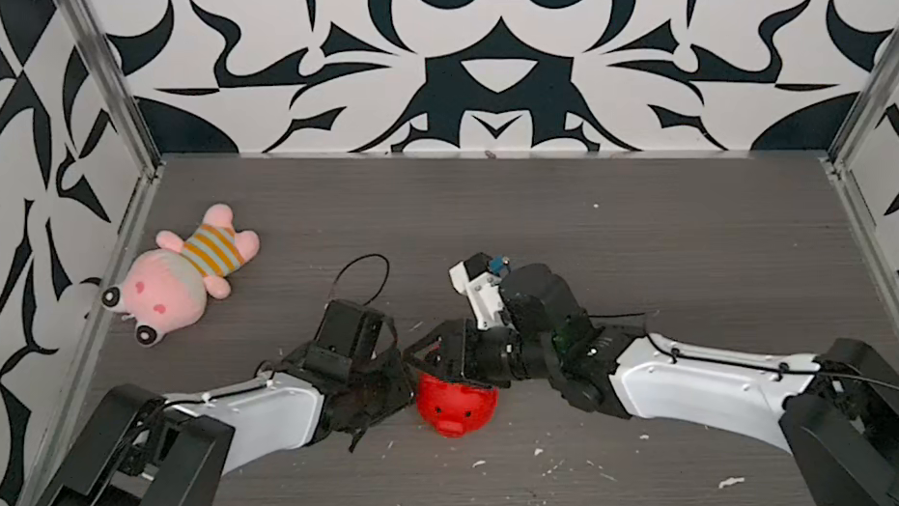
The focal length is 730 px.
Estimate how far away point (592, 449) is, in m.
0.906
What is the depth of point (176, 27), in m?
1.084
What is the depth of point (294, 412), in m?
0.635
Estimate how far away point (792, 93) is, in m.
1.189
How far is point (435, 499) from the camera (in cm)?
87.7
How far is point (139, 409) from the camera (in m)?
0.495
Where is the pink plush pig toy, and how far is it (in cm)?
(170, 285), 97.7 cm
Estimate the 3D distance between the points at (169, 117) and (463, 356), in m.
0.728
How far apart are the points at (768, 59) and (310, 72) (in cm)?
71.5
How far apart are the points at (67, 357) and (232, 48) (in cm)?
50.8
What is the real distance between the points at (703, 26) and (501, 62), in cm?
30.5
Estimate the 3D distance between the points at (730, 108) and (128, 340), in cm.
97.8
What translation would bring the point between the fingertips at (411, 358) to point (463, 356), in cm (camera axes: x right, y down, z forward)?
6.1, -1.8, -9.0
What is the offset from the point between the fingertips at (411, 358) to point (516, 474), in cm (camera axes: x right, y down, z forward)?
12.4, 14.8, 4.2
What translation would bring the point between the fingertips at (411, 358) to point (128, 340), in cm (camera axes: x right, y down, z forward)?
-39.2, 0.0, 13.9
